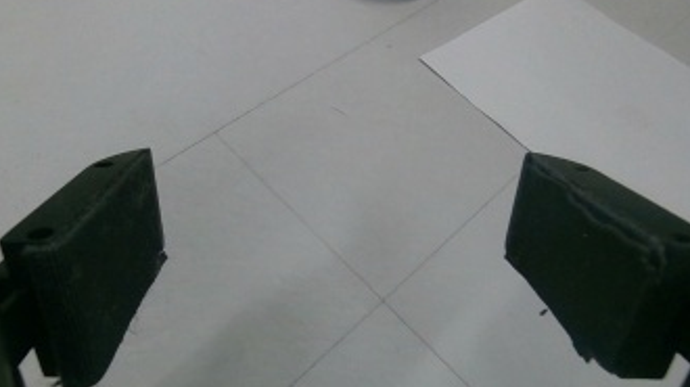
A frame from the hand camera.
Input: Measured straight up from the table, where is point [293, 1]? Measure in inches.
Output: 0.0 inches
